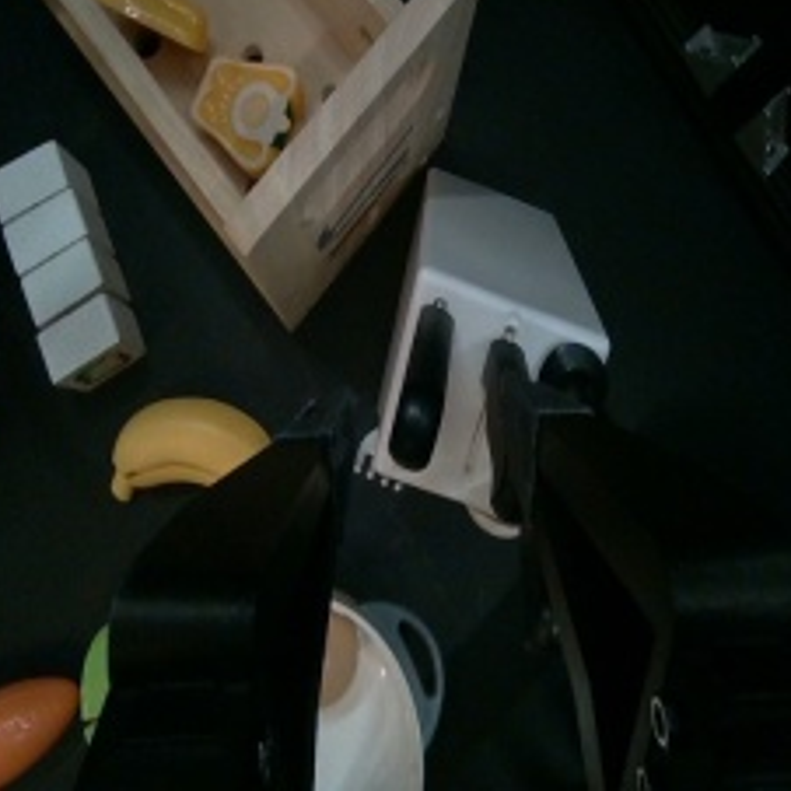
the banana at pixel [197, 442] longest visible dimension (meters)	0.073
